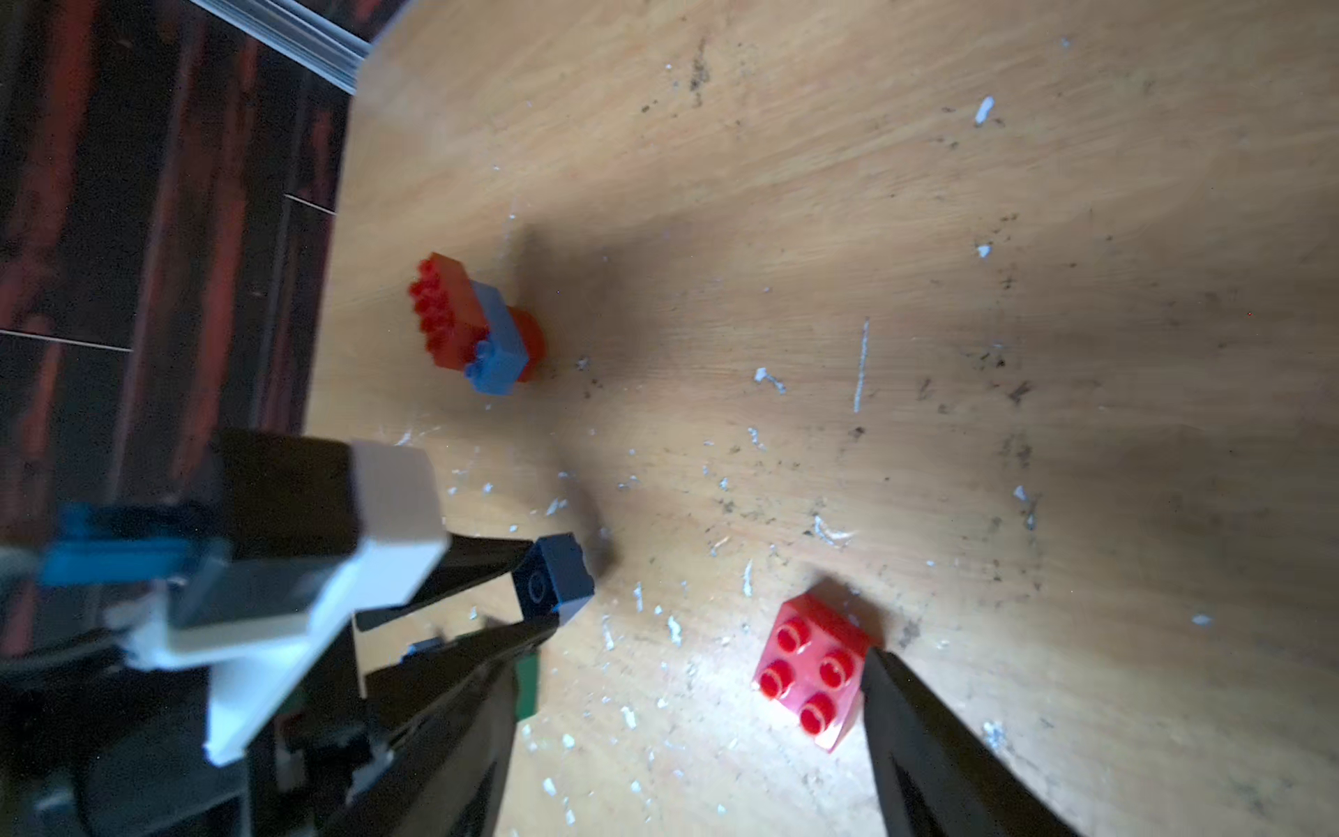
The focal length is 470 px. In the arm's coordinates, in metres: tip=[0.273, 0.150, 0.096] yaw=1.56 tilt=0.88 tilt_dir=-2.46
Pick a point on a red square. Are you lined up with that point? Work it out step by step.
Red square: at (810, 670)
Where the gripper would land if it went straight down: (820, 615)
Gap right in the picture ~ -0.002 m
Gap up in the picture ~ -0.015 m
Picture right, in the arm's axes = (cos(yaw), sin(yaw)) = (cos(1.56), sin(1.56)) = (0.011, 1.000)
Picture up, in the arm's axes = (-sin(yaw), cos(yaw)) = (-1.000, 0.011)
Move = gap right * picture right + gap up * picture up = -0.002 * (0.011, 1.000) + (-0.015) * (-1.000, 0.011) = (0.015, -0.002) m
Goal = tip + move = (0.273, 0.150) + (0.015, -0.002) = (0.288, 0.148) m
Length of the move = sqrt(0.015**2 + (-0.002)**2) = 0.015 m
Lined up (within 0.02 m)? 0.015 < 0.02, so yes
